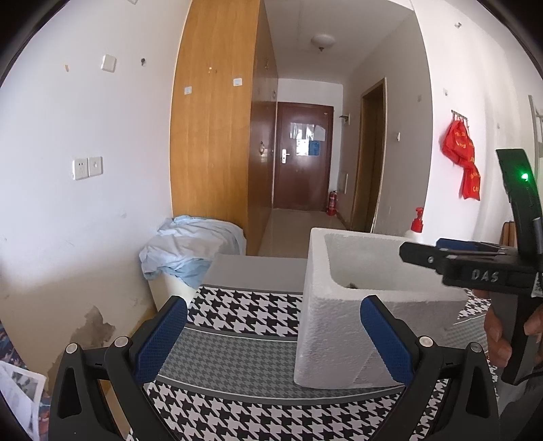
The estimated depth of the spot at [414, 321] from the camera is 14.8 centimetres.
Looking at the spot at [367, 263] and the spot at [263, 99], the one further back is the spot at [263, 99].
Of the worktop at [238, 339] and the spot at [376, 398], the camera is farther from the worktop at [238, 339].
Along the camera's viewing axis, the spot at [348, 268] is 30.9 centimetres out.
Of the spot at [437, 146] and the spot at [192, 305], the one farther from the camera is the spot at [437, 146].
